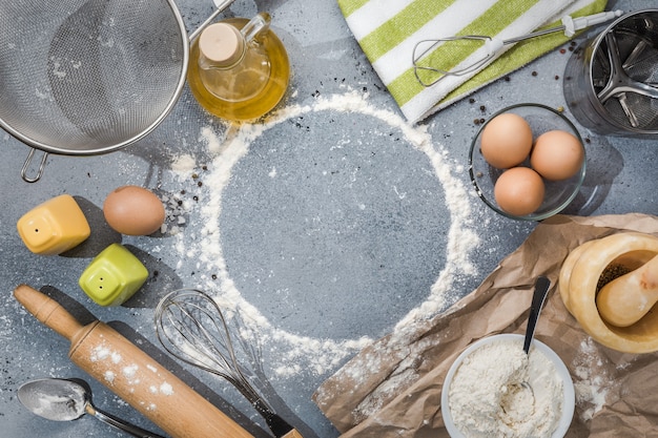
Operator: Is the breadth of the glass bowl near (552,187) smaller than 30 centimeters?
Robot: yes
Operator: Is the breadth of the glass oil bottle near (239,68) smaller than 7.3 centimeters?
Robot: no
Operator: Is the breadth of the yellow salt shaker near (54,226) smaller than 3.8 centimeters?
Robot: no
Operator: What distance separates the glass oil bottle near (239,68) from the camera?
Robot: 897 millimeters
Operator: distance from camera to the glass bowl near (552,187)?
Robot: 903 millimeters
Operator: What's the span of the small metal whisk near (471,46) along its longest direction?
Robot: 216 millimeters
